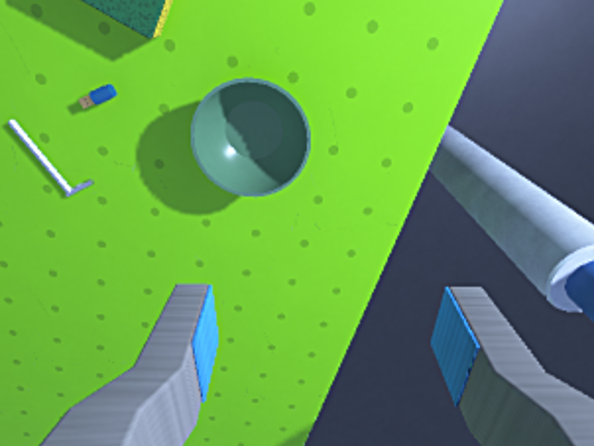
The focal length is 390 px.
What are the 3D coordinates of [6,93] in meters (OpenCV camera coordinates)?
(-0.253, -0.113, 0.336)

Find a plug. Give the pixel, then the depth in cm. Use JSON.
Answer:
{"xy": [99, 95], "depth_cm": 32.6}

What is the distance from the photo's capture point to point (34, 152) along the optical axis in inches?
13.97

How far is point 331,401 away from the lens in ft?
5.224

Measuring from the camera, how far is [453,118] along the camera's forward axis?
106.0cm

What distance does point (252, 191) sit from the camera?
0.346 metres

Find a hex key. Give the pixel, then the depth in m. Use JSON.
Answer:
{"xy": [48, 166], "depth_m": 0.362}

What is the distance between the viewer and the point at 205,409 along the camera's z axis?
1.768 feet

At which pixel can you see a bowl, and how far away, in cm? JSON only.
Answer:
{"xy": [250, 136], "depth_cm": 35.5}

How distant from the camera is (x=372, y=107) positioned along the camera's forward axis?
350 millimetres

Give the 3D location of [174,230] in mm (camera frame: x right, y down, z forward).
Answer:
(-129, 9, 403)

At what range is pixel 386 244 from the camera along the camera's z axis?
417 mm

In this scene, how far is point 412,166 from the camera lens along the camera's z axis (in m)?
0.376
